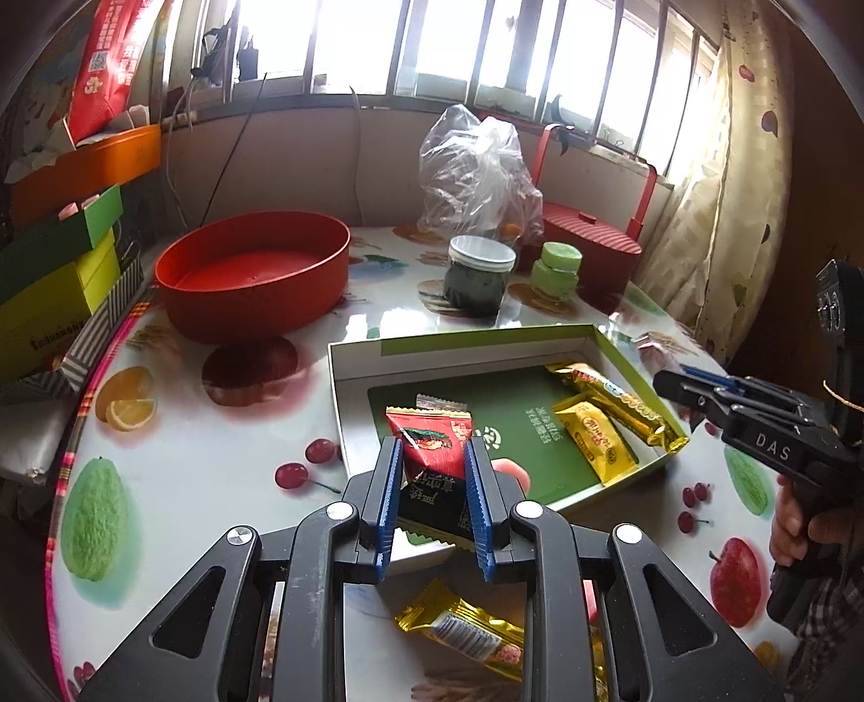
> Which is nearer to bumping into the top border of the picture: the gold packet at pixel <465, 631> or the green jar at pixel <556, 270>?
the green jar
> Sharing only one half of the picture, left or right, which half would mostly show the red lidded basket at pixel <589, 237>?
right
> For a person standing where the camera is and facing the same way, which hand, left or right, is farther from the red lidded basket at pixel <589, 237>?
left
